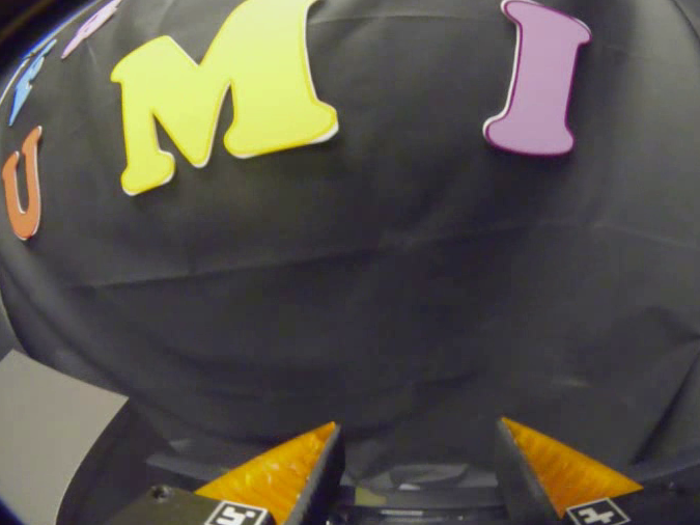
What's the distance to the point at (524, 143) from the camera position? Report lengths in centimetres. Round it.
It's roughly 38 cm from the lens.

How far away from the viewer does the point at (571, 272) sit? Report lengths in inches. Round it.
Roughly 18 in.

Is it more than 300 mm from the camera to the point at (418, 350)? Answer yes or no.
Yes.

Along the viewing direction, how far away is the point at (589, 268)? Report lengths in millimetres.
Around 432 mm.

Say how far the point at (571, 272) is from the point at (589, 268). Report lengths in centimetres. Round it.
That's roughly 3 cm.

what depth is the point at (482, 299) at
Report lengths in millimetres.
About 494 mm.

